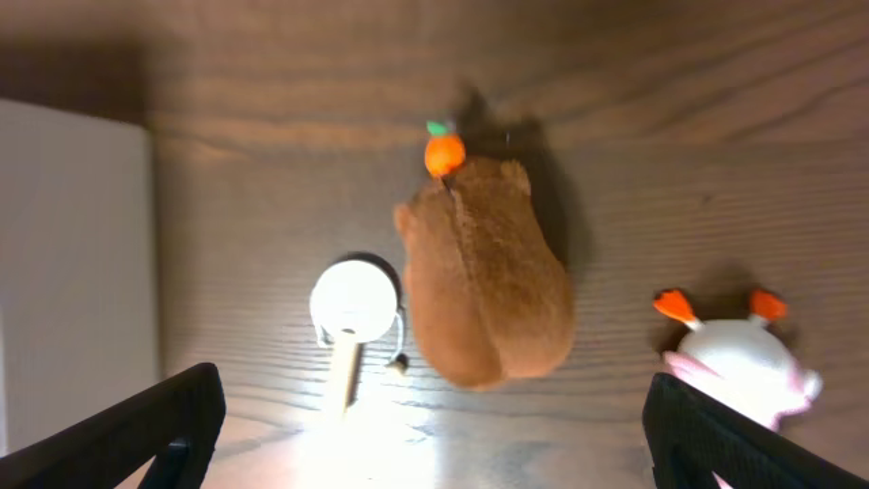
> Estimate depth: the plush toy seen at (486, 283).
A. 13 cm
B. 30 cm
C. 8 cm
D. 19 cm
D
> Is the plush toy seen at (486, 283) right of the gripper or left of it?
A. left
B. right
B
